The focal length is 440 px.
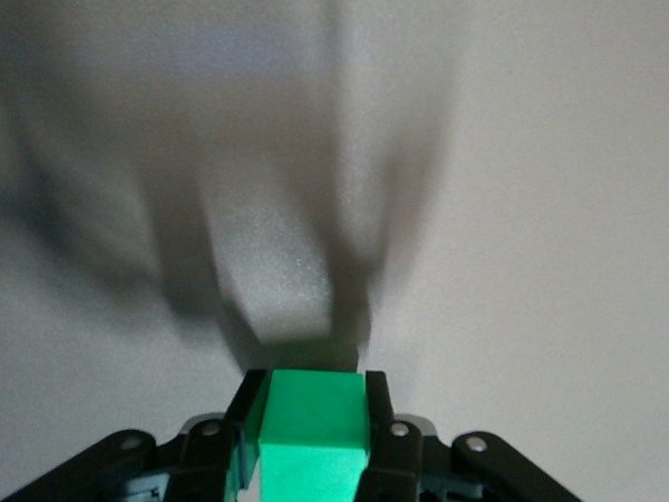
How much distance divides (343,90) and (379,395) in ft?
0.306

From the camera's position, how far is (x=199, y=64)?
10.9 cm

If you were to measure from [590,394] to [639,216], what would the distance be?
0.336 feet

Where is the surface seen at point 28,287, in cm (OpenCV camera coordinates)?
(-9.6, 1.1, 13.7)

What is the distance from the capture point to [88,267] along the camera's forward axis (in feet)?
0.447

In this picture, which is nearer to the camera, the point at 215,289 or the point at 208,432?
the point at 208,432

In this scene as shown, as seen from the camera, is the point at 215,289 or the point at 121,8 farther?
the point at 215,289

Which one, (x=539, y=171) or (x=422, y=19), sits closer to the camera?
(x=422, y=19)

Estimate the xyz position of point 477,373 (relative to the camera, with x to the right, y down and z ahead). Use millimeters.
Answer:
(63, 54, 191)

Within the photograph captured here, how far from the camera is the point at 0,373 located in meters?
0.152

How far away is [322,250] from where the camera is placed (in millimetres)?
145

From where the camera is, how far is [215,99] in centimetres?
11.4

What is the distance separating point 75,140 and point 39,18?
0.093 ft

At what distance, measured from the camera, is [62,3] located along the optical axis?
0.099 m

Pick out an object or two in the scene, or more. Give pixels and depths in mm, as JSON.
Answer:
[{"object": "green cube", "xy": [312, 432], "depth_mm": 137}]

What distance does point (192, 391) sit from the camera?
17.1 centimetres

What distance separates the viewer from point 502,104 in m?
0.123

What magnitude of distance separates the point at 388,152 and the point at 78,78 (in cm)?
8.3
